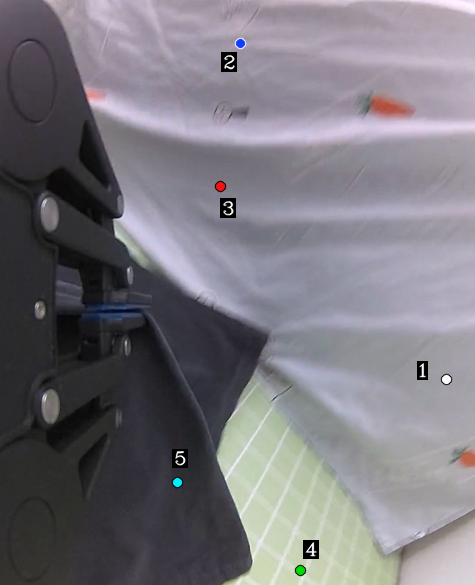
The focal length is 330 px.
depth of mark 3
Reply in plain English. In camera coordinates, mark 3 has a depth of 478 millimeters.
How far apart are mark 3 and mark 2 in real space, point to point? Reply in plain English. The straight-line distance between mark 3 and mark 2 is 244 millimeters.
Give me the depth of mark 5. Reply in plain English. In this image, the depth of mark 5 is roughly 235 millimeters.
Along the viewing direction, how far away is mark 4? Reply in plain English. The z-distance from the camera to mark 4 is 244 millimeters.
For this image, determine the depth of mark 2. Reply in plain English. Mark 2 lies at roughly 401 millimeters from the camera.
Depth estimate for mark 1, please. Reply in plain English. Mark 1 has a depth from the camera of 349 millimeters.
